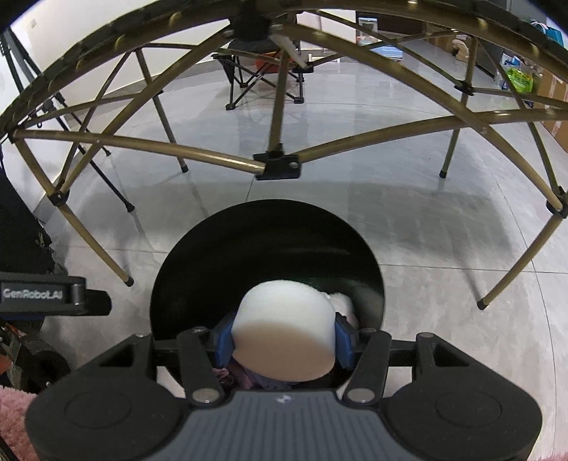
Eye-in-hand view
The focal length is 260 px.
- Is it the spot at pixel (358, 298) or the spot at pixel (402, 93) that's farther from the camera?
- the spot at pixel (402, 93)
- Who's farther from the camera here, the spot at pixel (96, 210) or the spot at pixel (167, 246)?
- the spot at pixel (96, 210)
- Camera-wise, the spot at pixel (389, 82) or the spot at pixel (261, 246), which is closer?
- the spot at pixel (261, 246)
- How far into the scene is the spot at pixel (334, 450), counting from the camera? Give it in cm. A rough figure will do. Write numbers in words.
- four centimetres
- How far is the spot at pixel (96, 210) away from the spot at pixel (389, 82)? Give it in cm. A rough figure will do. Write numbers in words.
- one hundred fifty-six centimetres
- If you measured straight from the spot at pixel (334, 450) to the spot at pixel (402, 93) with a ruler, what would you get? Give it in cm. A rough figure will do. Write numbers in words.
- one hundred forty-seven centimetres
